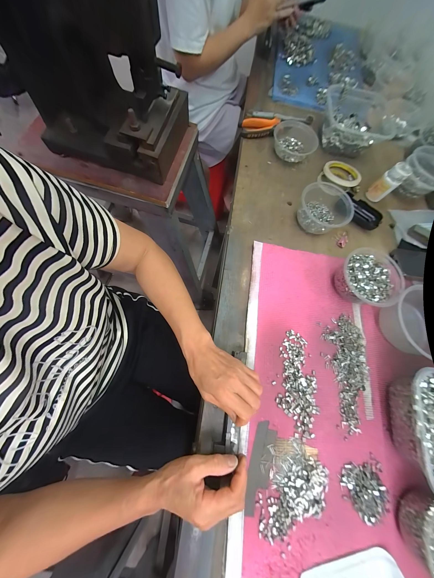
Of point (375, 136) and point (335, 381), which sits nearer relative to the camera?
point (335, 381)

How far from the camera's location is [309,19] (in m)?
0.66

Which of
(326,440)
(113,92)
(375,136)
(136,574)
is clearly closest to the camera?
(326,440)

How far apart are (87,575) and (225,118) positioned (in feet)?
4.19

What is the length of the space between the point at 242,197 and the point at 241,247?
138 mm

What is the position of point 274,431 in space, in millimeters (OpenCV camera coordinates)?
(96, 237, 319)

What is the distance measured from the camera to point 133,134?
0.41 m

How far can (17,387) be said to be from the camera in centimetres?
19.2

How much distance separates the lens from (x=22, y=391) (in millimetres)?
197

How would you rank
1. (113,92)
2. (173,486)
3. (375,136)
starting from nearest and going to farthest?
1. (173,486)
2. (113,92)
3. (375,136)

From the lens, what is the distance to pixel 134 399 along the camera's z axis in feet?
1.63

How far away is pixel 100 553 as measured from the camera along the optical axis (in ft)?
1.25

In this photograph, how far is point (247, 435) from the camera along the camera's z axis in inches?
12.37

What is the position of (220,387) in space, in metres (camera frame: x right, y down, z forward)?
(0.005, 0.137, 0.267)

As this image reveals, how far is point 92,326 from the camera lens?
0.836ft

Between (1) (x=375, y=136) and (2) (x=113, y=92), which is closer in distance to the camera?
(2) (x=113, y=92)

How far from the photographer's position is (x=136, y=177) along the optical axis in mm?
486

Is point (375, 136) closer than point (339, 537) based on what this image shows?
No

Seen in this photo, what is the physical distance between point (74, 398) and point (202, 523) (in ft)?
0.74

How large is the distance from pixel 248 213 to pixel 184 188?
401mm

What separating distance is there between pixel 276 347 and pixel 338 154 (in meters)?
0.56

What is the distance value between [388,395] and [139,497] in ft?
1.43

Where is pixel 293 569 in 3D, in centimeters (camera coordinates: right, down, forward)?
(10.8, 39.4, 27.0)
